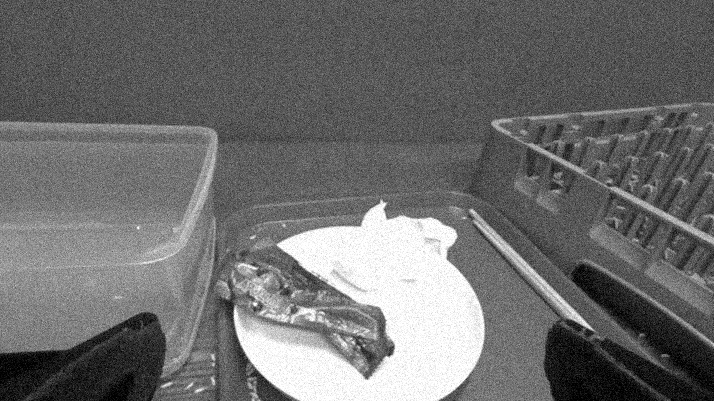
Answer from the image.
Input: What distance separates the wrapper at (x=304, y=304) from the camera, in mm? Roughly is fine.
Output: The wrapper at (x=304, y=304) sits about 276 millimetres away.
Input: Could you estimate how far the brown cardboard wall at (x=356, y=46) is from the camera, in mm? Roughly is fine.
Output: The depth is 557 millimetres.
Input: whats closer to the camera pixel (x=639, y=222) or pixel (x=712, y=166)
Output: It looks like pixel (x=639, y=222) is nearer.
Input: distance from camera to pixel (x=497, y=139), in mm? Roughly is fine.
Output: Pixel (x=497, y=139) sits about 448 millimetres away.
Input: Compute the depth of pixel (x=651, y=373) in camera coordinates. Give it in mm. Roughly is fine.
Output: Depth: 67 millimetres.
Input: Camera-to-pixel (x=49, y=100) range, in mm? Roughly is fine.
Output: 532 millimetres, roughly.
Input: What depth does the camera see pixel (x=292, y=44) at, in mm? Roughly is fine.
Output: 541 millimetres, roughly.
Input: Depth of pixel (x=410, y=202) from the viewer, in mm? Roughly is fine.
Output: Around 464 millimetres.
